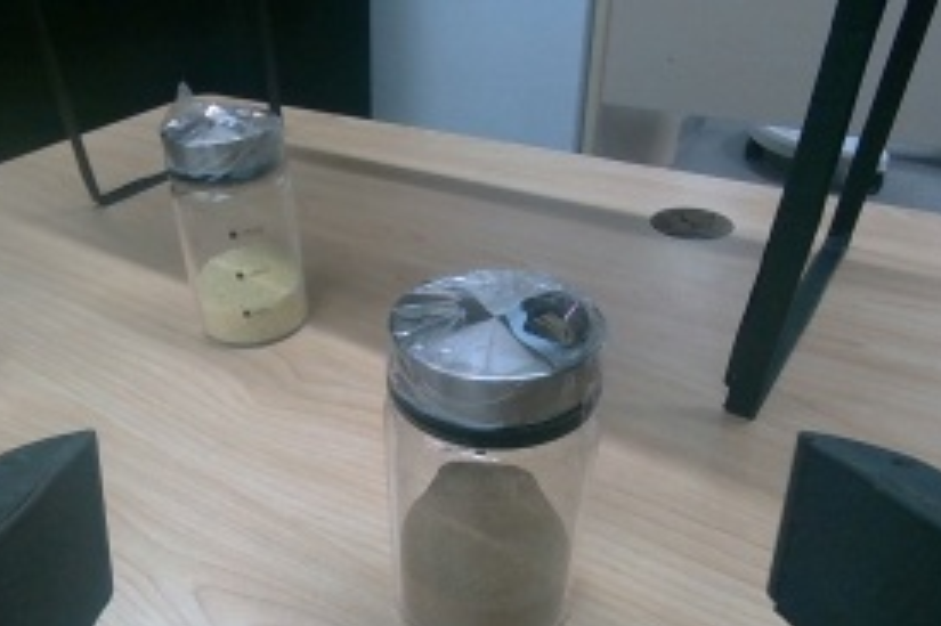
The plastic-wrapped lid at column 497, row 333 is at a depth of 20 cm.
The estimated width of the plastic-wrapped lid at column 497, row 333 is 5 cm.
